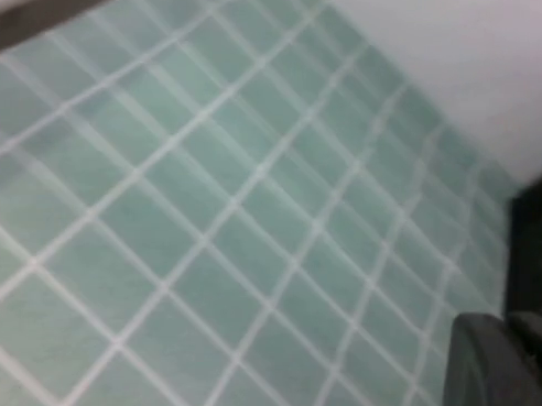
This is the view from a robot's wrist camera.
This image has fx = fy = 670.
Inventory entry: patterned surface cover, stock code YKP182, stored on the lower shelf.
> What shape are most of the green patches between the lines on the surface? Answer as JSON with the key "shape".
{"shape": "four-sided"}
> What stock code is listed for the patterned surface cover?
The stock code listed for the patterned surface cover is YKP182.
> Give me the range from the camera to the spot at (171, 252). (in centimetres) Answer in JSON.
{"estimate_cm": 33.6}
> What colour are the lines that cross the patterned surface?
White or very pale
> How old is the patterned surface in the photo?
I can't tell how old the patterned surface is from the photo.
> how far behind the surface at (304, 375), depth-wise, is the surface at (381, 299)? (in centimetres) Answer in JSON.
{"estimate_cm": 7.1}
